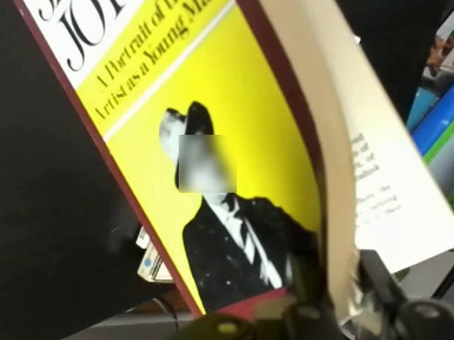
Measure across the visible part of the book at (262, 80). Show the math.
Physical size ≈ 9.1 cm
Edges: (109, 168), (349, 32)
Apparent size = sqrt((349 - 109)^2 + (168 - 32)^2) = 276 px
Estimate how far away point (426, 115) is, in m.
0.804
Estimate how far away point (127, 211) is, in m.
0.388
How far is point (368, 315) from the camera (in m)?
0.144
